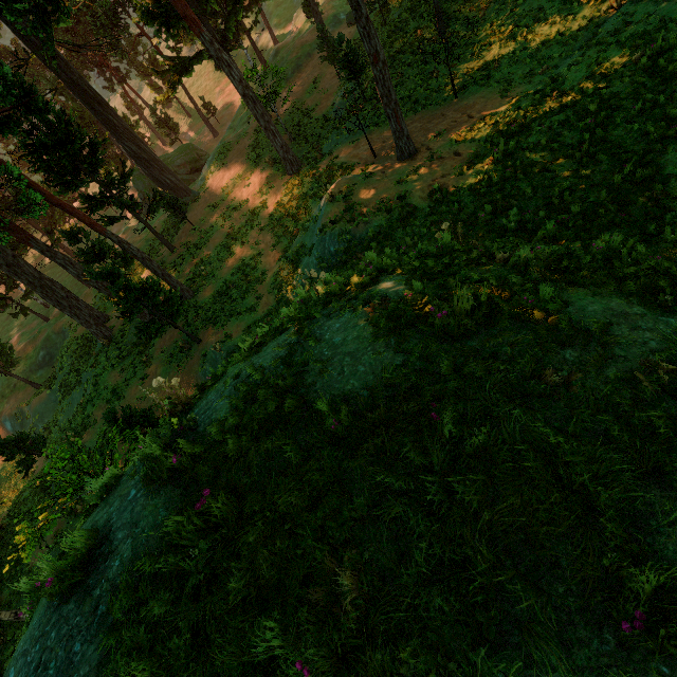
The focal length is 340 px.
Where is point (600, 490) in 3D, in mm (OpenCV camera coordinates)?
(1727, 1001, 2232)

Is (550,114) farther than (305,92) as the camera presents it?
No

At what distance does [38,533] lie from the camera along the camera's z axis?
34.9ft

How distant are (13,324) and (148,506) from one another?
51.6 meters

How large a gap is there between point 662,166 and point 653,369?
290 inches

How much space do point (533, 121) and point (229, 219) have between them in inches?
819

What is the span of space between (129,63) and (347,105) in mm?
44329

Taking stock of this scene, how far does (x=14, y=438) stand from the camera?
16.8m

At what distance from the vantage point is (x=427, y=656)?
1986 millimetres

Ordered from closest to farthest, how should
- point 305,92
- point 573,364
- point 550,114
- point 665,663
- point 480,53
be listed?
point 665,663
point 573,364
point 550,114
point 480,53
point 305,92

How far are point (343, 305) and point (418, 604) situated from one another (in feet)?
13.8

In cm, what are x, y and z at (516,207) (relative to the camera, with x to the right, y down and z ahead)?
(500, -367, 950)

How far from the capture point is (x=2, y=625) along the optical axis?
1395 cm

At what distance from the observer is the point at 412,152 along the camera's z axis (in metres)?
14.9

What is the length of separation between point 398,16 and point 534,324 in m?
30.4

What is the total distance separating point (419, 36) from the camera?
2022 centimetres

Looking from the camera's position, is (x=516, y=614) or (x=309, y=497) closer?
(x=516, y=614)

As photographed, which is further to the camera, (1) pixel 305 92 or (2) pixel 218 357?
(1) pixel 305 92

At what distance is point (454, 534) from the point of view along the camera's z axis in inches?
94.7

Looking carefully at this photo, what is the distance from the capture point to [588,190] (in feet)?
27.2

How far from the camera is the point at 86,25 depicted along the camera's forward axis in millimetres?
41562

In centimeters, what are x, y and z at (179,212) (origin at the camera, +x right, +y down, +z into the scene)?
(-1264, -1004, 2688)

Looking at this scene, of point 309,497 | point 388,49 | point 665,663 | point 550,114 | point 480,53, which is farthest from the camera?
point 388,49
